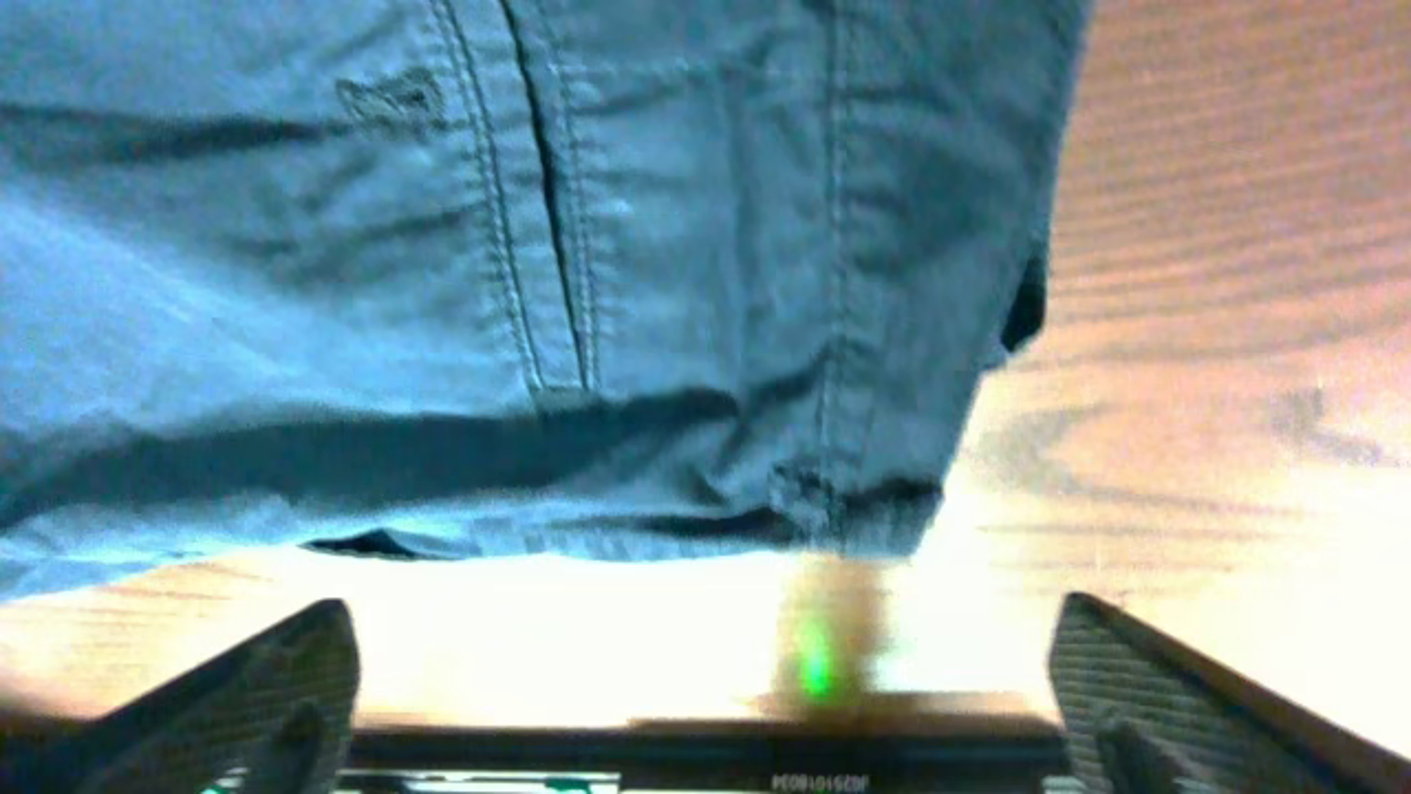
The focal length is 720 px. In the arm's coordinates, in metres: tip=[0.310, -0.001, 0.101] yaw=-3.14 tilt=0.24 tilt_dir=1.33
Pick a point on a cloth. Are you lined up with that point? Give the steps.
Cloth: pixel (497, 276)
Spot straight below the gripper: (726, 282)
Error right in the picture ≈ -0.057 m
Error up in the picture ≈ 0.000 m
Picture right, in the arm's axes = (cos(yaw), sin(yaw)) = (cos(-3.14), sin(-3.14)) = (-1.000, -0.002)
Picture up, in the arm's axes = (-sin(yaw), cos(yaw)) = (0.002, -1.000)
Move = error right × picture right + error up × picture up = -0.057 × (-1.000, -0.002) + 0.000 × (0.002, -1.000) = (0.057, 0.000) m
New position = tip + move = (0.310, -0.001) + (0.057, 0.000) = (0.367, -0.001) m
Length of the move = √(0.057² + 0.000²) = 0.057 m
Lined up (within 0.02 m)? 0.057 ≥ 0.02, so no
